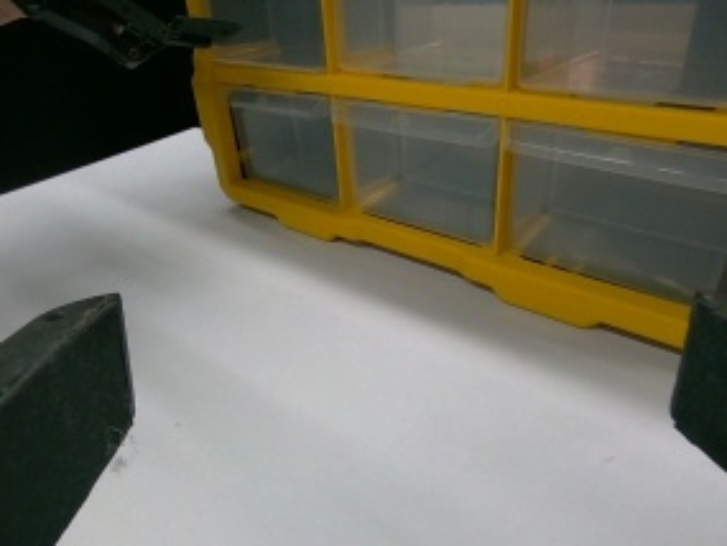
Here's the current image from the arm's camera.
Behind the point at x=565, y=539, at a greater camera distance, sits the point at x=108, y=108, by 42.3 inches.
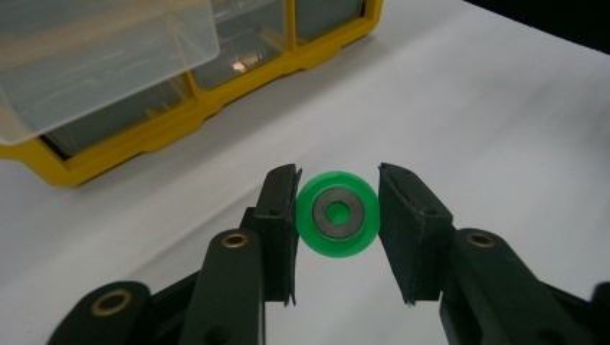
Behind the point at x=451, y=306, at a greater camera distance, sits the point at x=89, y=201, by 7.3 inches.
